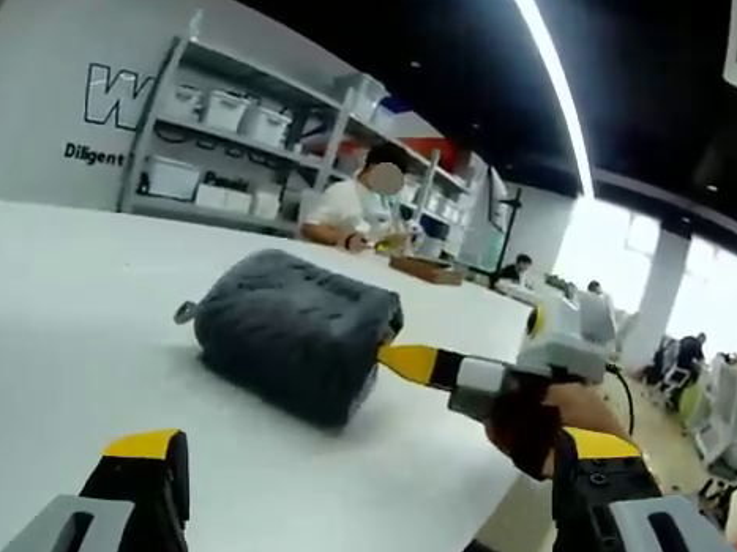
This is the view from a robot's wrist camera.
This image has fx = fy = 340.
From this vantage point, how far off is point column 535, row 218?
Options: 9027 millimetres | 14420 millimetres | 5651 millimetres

5651 millimetres

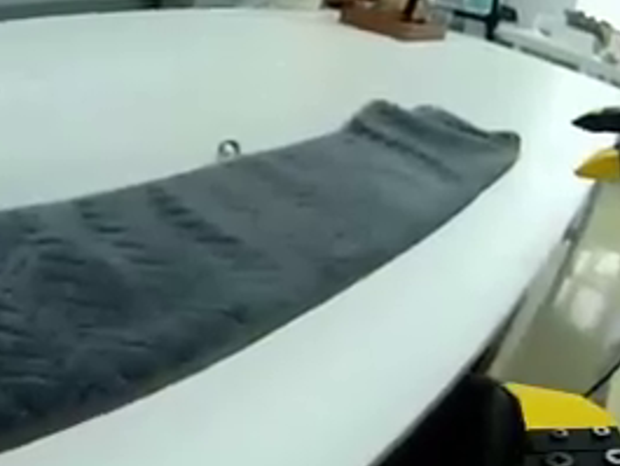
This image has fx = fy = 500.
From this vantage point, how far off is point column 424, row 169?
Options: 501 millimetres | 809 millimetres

501 millimetres

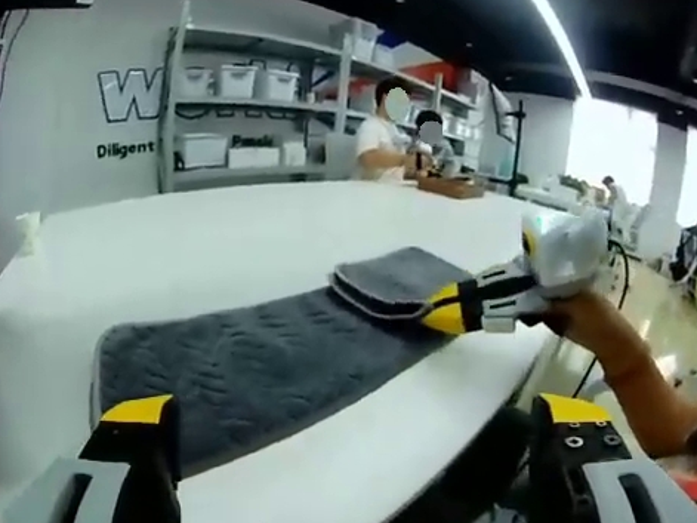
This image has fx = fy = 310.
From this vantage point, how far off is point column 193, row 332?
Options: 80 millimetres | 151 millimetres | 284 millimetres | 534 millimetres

284 millimetres

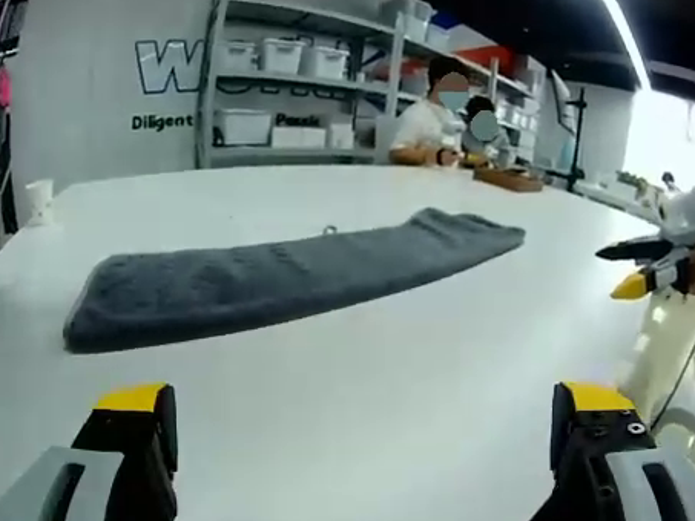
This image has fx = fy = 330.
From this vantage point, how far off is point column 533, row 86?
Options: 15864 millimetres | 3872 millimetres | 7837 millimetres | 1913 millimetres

3872 millimetres

